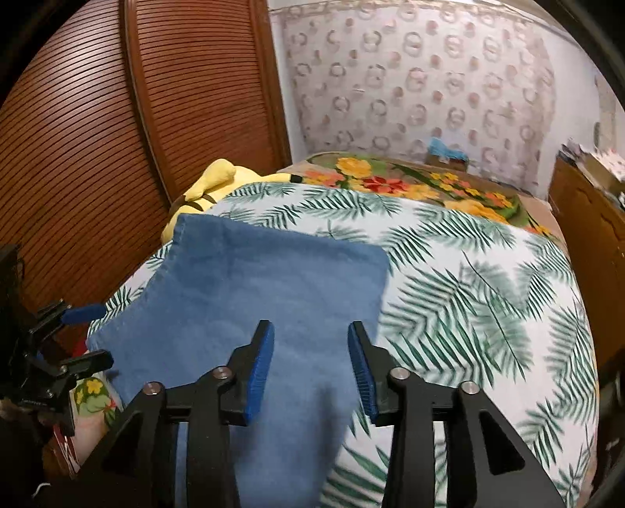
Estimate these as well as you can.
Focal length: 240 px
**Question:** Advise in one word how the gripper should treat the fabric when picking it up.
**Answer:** Gently

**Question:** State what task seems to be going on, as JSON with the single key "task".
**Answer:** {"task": "folding or arranging cloth on a bed"}

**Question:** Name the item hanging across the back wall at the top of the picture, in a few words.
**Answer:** A sheer curtain with a circle pattern

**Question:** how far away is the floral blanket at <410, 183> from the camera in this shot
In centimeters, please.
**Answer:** The z-distance from the camera to the floral blanket at <410, 183> is 110.4 cm.

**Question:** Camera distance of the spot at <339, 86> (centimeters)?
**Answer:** The distance from the camera to the spot at <339, 86> is 160.9 cm.

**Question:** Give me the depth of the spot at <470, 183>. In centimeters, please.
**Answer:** The camera sees the spot at <470, 183> at a depth of 111.3 cm.

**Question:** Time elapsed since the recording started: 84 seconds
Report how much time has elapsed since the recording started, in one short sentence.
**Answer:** 84 seconds have elapsed since the recording started.

